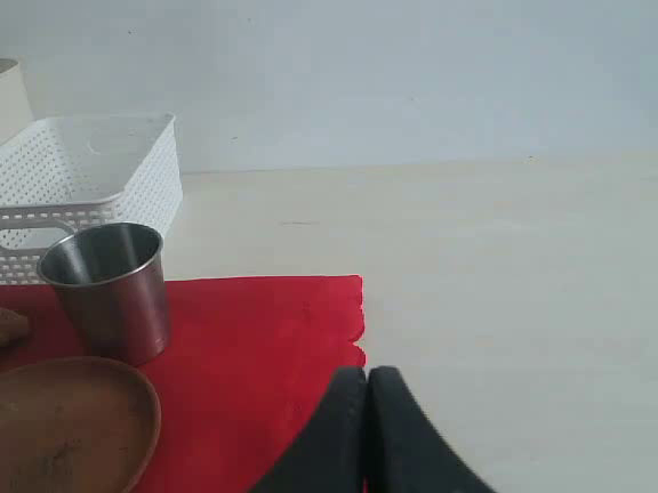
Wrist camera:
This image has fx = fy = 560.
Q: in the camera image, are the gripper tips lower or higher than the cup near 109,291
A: lower
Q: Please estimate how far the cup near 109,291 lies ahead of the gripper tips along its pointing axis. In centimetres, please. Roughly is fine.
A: 22cm
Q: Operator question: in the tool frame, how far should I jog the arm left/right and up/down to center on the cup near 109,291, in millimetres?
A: 156mm to the left, 72mm down
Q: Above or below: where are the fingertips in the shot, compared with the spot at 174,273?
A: below
